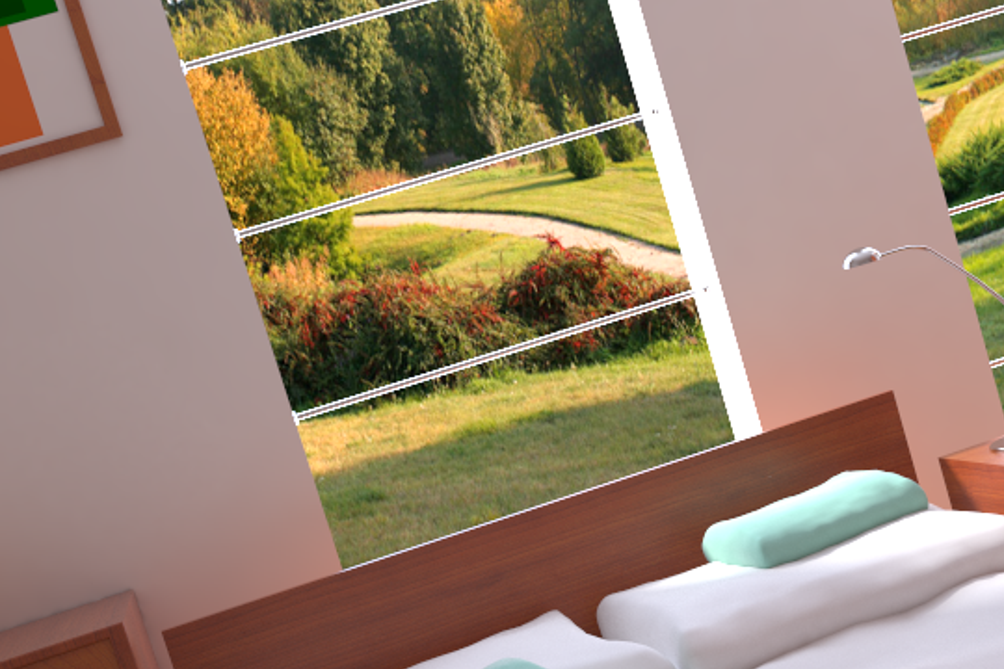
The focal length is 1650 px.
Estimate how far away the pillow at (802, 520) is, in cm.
285.9
